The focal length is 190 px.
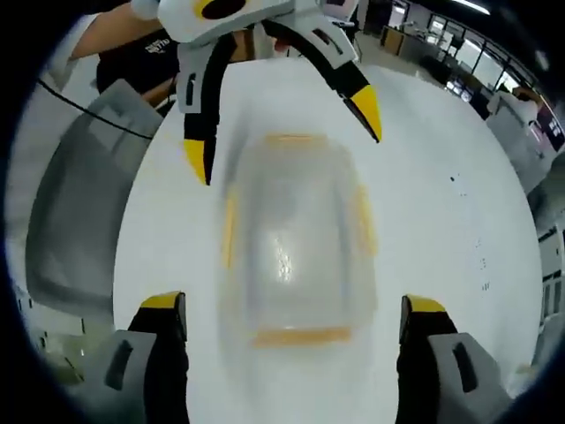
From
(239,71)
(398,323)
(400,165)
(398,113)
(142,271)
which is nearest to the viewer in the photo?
(398,323)

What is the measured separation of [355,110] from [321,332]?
8.25 inches

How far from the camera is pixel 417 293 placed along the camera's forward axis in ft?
0.586

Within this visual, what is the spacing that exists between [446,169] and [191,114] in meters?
0.411

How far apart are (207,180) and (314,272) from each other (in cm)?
14.5

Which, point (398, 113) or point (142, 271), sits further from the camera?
point (398, 113)

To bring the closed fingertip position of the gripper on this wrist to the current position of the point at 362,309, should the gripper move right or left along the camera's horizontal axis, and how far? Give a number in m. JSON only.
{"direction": "right", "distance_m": 0.069}

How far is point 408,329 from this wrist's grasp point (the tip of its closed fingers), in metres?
0.078

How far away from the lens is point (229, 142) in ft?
0.902

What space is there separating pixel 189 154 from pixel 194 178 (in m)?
0.117

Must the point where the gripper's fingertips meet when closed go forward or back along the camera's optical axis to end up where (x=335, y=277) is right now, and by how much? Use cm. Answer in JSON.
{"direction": "forward", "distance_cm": 6.4}

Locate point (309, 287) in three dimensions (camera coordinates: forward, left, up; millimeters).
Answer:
(188, -21, -77)

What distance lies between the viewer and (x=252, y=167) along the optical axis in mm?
253

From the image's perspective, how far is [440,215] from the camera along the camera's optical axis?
22.1cm

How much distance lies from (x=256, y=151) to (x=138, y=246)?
0.751 feet

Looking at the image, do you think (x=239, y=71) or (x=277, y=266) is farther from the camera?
(x=239, y=71)

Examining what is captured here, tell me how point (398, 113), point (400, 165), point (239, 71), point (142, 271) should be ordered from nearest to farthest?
point (142, 271)
point (400, 165)
point (398, 113)
point (239, 71)

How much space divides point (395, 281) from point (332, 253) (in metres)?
0.087

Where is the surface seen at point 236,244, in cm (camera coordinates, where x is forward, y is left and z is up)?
(20.8, 6.1, -3.4)

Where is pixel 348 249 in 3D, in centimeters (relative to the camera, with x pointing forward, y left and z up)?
(20.5, -6.8, -4.0)

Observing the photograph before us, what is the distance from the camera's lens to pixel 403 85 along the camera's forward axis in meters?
0.407

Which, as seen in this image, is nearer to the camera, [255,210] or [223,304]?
[223,304]

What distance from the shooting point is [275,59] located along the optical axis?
0.443 m

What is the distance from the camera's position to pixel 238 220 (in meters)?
0.220

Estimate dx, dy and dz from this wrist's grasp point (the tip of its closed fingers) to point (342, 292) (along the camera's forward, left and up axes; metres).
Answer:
(0.057, -0.046, -0.029)

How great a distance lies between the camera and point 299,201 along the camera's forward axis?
23.0 cm

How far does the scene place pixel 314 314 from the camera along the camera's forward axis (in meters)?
0.176
